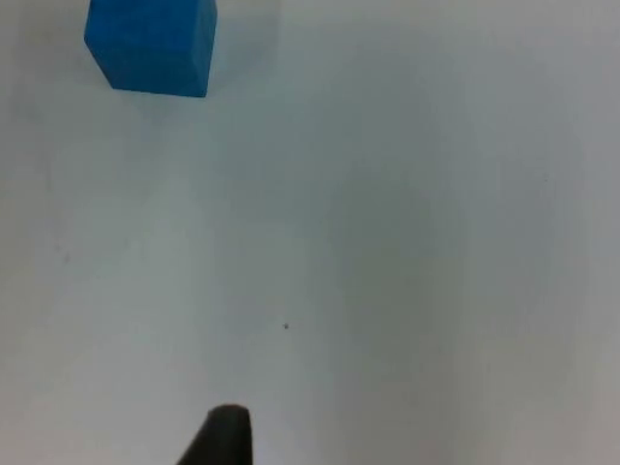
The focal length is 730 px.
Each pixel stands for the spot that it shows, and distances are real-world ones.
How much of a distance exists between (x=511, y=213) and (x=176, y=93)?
182 millimetres

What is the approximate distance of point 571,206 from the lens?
14.72 inches

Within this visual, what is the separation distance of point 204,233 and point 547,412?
0.601ft

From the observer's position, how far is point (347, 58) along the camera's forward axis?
395 millimetres

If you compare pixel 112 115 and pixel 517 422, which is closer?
pixel 517 422

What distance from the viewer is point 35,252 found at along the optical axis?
358mm

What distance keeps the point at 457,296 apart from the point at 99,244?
17.8cm

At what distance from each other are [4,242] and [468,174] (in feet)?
0.769

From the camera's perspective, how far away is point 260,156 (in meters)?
0.377

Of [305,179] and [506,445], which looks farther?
[305,179]

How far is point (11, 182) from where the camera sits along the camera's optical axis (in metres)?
0.369

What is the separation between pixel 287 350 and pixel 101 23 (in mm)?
175

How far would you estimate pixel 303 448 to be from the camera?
334 mm

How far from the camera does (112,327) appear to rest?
1.142 ft

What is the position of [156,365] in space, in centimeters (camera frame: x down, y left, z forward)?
(6.3, 7.3, 34.3)

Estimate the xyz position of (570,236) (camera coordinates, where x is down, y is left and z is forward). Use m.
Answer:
(0.002, -0.128, 0.369)

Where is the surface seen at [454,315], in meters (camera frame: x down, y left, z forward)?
(0.040, -0.070, 0.355)

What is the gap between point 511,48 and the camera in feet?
1.311

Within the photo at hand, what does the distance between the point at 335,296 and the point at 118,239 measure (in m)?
0.111

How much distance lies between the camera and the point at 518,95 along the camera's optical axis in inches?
15.41
